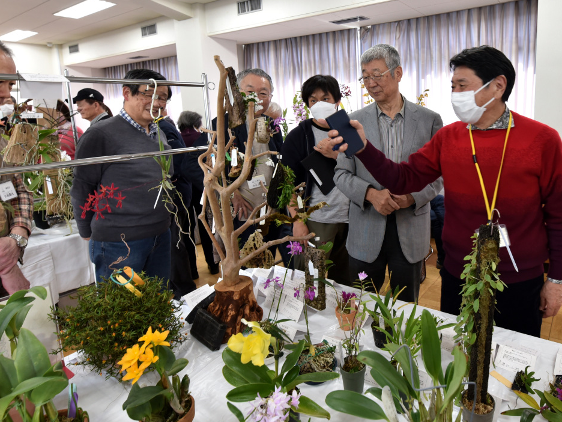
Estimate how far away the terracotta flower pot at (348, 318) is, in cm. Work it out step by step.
Edges: (350, 307), (350, 329)
True size: about 7.3 cm
Apparent size = 329 - 307 = 22 px
Focal length: about 410 px
Distance from the camera = focal length * true size / apparent size = 410 * 7.3 / 22 = 136.0 cm
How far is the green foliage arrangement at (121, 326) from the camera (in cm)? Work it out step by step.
Edges: (65, 349), (172, 293)
True size: about 32.1 cm
Apparent size = sqrt((172 - 65)^2 + (349 - 293)^2) = 121 px
Distance from the camera = focal length * true size / apparent size = 410 * 32.1 / 121 = 108.8 cm
